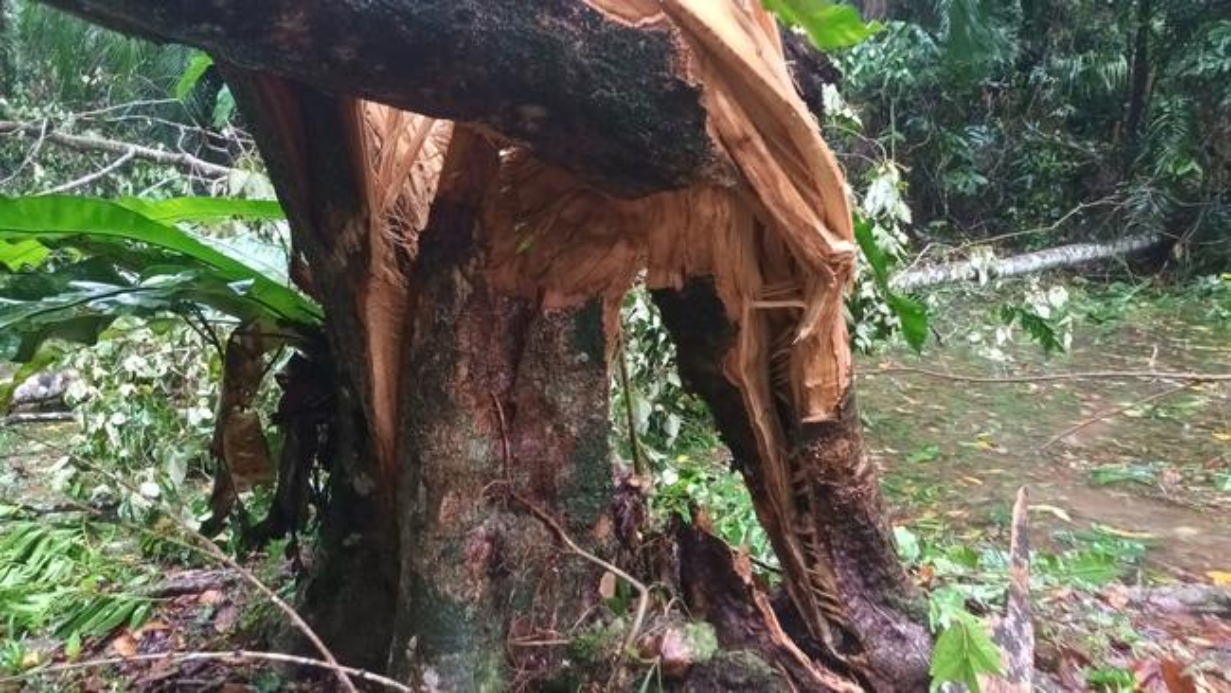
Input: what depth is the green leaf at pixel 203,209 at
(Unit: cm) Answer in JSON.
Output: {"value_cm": 393.8}
